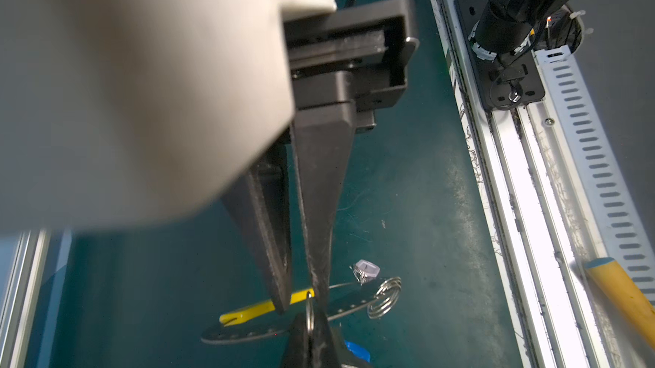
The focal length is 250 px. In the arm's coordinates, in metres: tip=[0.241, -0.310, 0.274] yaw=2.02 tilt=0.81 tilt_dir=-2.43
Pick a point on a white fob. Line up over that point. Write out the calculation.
White fob: at (367, 269)
Going straight down, the gripper lands at: (358, 272)
Error right in the image ≈ 0.012 m
Error up in the image ≈ 0.004 m
Image right, in the arm's axes = (cos(yaw), sin(yaw)) = (cos(2.02), sin(2.02)) = (-0.434, 0.901)
Image up, in the arm's axes = (-sin(yaw), cos(yaw)) = (-0.901, -0.434)
Move = error right × image right + error up × image up = 0.012 × (-0.434, 0.901) + 0.004 × (-0.901, -0.434) = (-0.009, 0.009) m
New position = tip + move = (0.241, -0.310) + (-0.009, 0.009) = (0.232, -0.301) m
Length of the move = √((-0.009)² + 0.009²) = 0.013 m
Lined up to begin with (within 0.02 m)? 0.013 < 0.02, so yes
